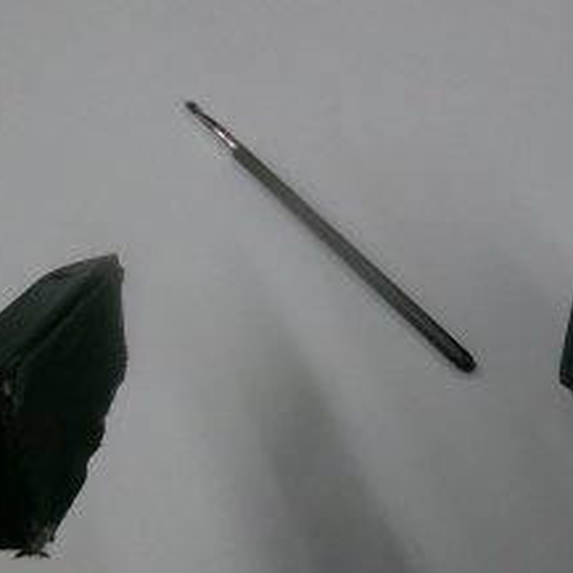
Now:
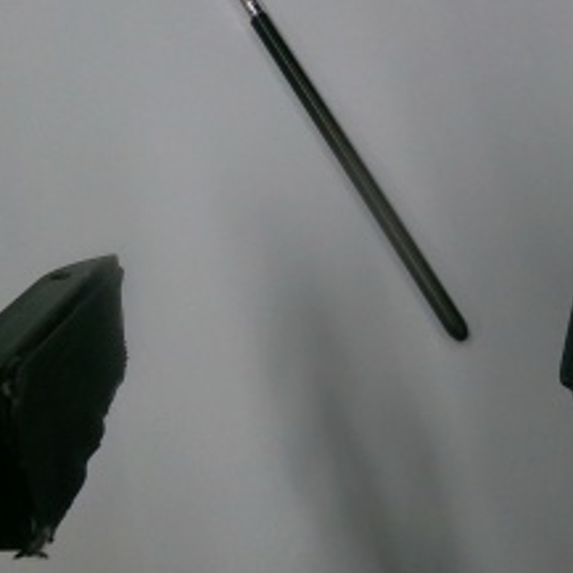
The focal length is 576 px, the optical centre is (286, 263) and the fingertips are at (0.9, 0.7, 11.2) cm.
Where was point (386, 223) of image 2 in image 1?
[376, 283]
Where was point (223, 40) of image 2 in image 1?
[205, 167]
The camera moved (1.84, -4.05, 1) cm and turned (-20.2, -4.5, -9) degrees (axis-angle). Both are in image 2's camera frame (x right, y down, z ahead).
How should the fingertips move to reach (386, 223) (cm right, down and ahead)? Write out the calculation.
Match in image 1: (376, 283)
Lens distortion: small
Corrected for the turn = (376, 283) rotated by (20.2, 4.5, 9) degrees = (441, 92)
Disparity in y = 92 − 223 = -131 px
Pixels from centre = 92 − 263 = -171 px
Depth = (focal length × move down − pixels from centre × move ahead) ÷ disparity = (576 × (-4.05) − (-171) × 1) ÷ (-131) = (-2332.8 − (-171)) ÷ (-131) = -2161.8 ÷ (-131) = 16.5 cm
Right of the camera = (x − centre x) × depth ÷ focal length = (386 − 286) × 16.5 ÷ 576 = 2.9 cm
Down from the camera = (y − centre y) × depth ÷ focal length = (223 − 263) × 16.5 ÷ 576 = -1.1 cm
Offset = (right, down, depth) − fingertips = (2.9, -1.1, 16.5) − (0.9, 0.7, 11.2) = (2.0, -1.8, 5.3) cm
Between the fingers? no
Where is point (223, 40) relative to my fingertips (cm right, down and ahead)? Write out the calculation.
Match in image 1: (205, 167)
Lens distortion: small
Corrected for the turn = (205, 167) rotated by (20.2, 4.5, 9) degrees = (279, -73)
Disparity in y = -73 − 40 = -113 px
Pixels from centre = -73 − 263 = -336 px
Depth = (focal length × move down − pixels from centre × move ahead) ÷ disparity = (576 × (-4.05) − (-336) × 1) ÷ (-113) = (-2332.8 − (-336)) ÷ (-113) = -1996.8 ÷ (-113) = 17.7 cm
Right of the camera = (x − centre x) × depth ÷ focal length = (223 − 286) × 17.7 ÷ 576 = -1.9 cm
Down from the camera = (y − centre y) × depth ÷ focal length = (40 − 263) × 17.7 ÷ 576 = -6.9 cm
Offset = (right, down, depth) − fingertips = (-1.9, -6.9, 17.7) − (0.9, 0.7, 11.2) = (-2.8, -7.6, 6.5) cm
Between the fingers? no
